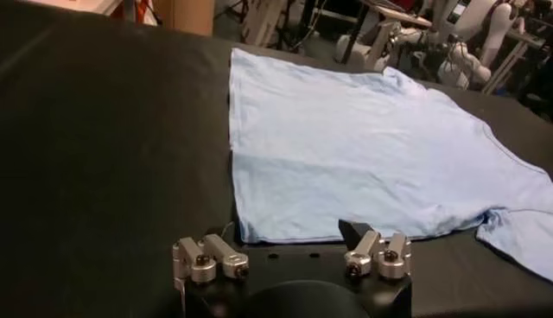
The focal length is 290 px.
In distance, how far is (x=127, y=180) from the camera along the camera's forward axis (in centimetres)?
28.7

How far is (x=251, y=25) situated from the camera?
2.800 meters

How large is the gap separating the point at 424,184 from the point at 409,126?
0.522 feet

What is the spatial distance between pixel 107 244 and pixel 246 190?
139 millimetres

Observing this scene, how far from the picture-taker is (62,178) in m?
0.270

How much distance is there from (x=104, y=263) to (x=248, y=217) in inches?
5.05

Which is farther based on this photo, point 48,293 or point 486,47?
point 486,47

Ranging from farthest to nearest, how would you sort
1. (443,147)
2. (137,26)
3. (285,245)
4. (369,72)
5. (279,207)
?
(369,72) > (137,26) > (443,147) > (279,207) > (285,245)

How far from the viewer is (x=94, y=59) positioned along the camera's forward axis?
0.437 meters

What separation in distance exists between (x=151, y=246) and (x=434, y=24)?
232.5 centimetres

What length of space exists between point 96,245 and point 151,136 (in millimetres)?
149

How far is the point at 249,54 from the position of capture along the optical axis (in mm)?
580

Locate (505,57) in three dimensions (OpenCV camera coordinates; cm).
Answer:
(266.9, -119.9, 328.8)

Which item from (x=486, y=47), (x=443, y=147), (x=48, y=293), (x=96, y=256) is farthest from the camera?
(x=486, y=47)

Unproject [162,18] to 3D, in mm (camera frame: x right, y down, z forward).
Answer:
(-706, -875, 1745)

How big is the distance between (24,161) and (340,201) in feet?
1.084

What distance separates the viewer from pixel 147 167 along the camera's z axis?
306 millimetres

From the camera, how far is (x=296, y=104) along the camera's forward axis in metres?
0.483

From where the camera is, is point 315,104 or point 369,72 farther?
point 369,72

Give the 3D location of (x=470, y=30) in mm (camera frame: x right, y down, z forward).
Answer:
(1195, -798, 1735)

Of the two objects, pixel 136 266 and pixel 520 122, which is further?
pixel 520 122

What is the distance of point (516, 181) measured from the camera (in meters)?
0.476

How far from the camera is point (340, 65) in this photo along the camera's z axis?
69.0 cm
